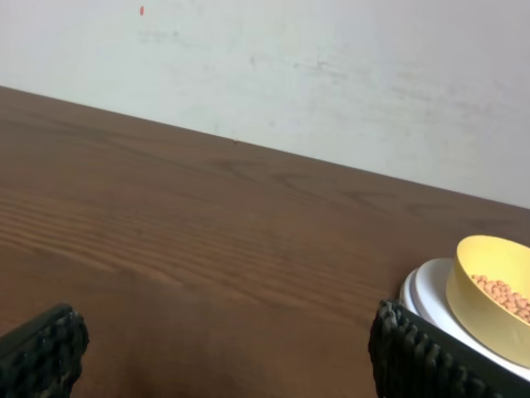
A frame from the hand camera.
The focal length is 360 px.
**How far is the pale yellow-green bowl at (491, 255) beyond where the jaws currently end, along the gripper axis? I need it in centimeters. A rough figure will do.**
21 centimeters in the pointing direction.

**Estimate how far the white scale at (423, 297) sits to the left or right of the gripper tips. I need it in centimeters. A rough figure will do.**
Around 17 centimeters to the right.

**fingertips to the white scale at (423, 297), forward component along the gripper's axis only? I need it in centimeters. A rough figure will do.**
18 centimeters or so.

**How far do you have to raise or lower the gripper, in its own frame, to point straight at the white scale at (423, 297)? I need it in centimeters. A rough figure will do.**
For the arm to point straight at the white scale at (423, 297), its up/down shift in the gripper frame is 15 centimeters down.

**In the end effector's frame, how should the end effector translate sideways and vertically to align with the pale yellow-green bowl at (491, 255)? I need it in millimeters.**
Move the gripper 248 millimeters to the right and 125 millimeters down.

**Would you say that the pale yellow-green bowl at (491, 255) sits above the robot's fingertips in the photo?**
Yes.

